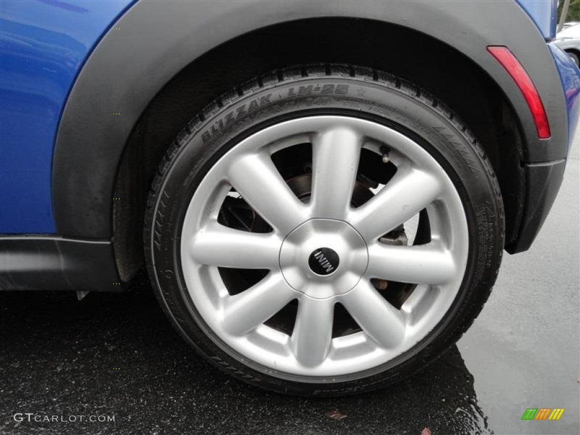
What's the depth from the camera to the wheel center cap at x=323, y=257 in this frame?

It's 1150 mm away.

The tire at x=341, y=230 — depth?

That's 1150 mm.

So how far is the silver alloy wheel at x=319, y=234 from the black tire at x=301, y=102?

Looks like 223 mm.

